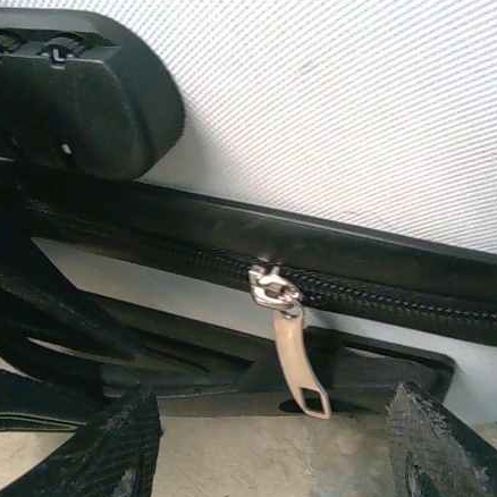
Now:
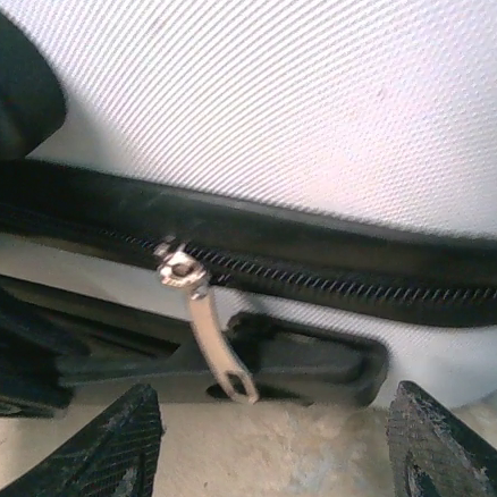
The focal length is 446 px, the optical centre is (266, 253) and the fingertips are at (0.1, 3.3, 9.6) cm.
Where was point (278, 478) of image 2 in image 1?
[298, 492]
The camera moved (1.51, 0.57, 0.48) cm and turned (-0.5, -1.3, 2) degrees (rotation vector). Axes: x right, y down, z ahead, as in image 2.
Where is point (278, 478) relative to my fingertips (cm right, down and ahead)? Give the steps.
In image 1: (298, 492)
Lens distortion: small
Corrected for the turn = (298, 492) rotated by (0.5, 1.3, -2) degrees = (316, 486)
Shift in x = 316 - 278 = 38 px
Pixels from centre = 316 - 266 = 50 px
Depth = (focal length * move right - pixels from centre * move ahead) / shift = (446 * 1.51 - 50 * 0.48) / 38 = (673.46 - 24) / 38 = 649.46 / 38 = 17.1 cm
Right of the camera = (x - centre x) * depth / focal length = (278 - 266) * 17.1 / 446 = 0.5 cm
Down from the camera = (y - centre y) * depth / focal length = (478 - 253) * 17.1 / 446 = 8.6 cm
From the fingertips = (right, down, depth) - fingertips = (0.5, 8.6, 17.1) - (0.1, 3.3, 9.6) = (0.4, 5.3, 7.5) cm
Between the fingers? no
